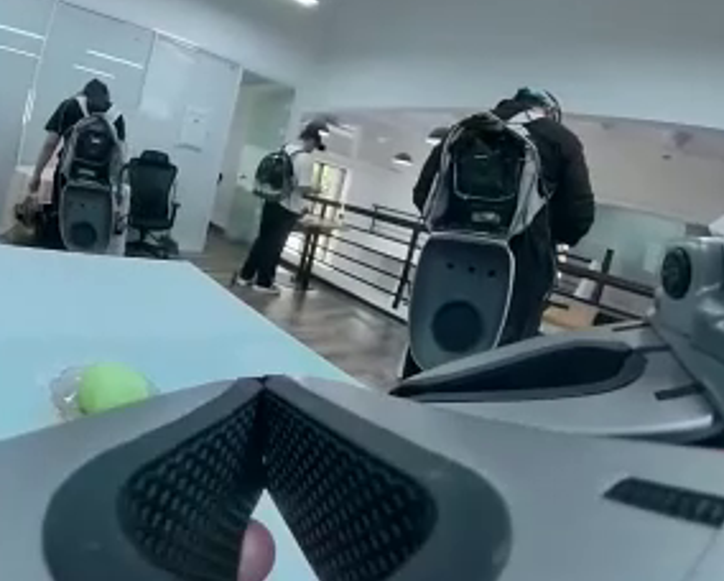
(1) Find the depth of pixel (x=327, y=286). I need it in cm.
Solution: 438.6 centimetres from the camera.
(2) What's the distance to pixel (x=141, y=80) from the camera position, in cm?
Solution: Roughly 299.6 centimetres.
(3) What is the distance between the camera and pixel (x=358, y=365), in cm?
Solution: I'd say 268.1 centimetres.
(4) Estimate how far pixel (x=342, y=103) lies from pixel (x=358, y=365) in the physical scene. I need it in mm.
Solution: roughly 3136 millimetres
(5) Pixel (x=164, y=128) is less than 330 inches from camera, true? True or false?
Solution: true
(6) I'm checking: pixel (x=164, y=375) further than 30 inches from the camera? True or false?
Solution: false
